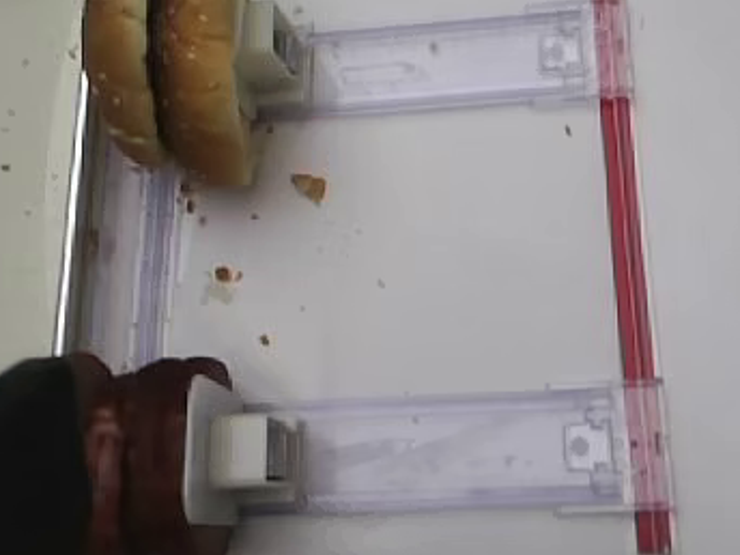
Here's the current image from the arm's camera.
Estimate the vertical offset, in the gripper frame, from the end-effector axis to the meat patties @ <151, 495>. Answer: 11.9 centimeters down
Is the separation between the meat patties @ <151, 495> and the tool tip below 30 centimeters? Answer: yes
